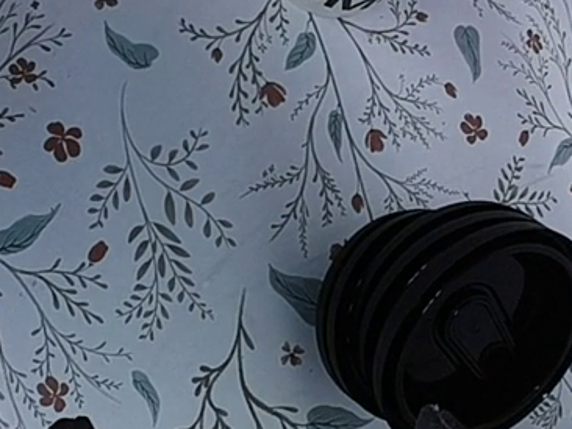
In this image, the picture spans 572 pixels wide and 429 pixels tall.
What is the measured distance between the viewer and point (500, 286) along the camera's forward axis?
18.5 centimetres

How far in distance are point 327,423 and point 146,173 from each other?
0.14 meters

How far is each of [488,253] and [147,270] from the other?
0.428ft

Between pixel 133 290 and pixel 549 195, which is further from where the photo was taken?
pixel 549 195

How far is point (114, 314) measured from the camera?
0.673 ft

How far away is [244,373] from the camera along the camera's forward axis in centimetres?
21.9

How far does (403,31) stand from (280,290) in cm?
14.4

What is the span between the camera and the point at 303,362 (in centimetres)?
22.8

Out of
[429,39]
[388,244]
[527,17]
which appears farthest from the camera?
[527,17]

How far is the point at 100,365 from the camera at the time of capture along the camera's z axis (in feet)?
0.66

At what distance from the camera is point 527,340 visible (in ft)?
0.62

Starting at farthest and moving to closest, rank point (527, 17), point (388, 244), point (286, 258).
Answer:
point (527, 17) → point (286, 258) → point (388, 244)

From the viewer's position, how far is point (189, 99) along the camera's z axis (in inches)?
8.71

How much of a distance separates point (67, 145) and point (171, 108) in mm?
46

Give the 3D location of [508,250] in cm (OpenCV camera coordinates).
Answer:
(7.0, 1.2, 15.8)

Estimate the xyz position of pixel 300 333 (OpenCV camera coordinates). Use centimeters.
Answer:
(0.7, 5.2, 22.8)

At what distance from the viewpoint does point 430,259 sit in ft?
0.52

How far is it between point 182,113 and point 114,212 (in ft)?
0.17

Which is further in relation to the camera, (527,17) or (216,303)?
(527,17)

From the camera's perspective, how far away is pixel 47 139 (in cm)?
20.2

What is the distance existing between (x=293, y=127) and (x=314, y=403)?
4.86 inches

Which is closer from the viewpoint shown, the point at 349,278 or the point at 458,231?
the point at 458,231

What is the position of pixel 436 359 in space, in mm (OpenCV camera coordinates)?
(56, 54, 188)
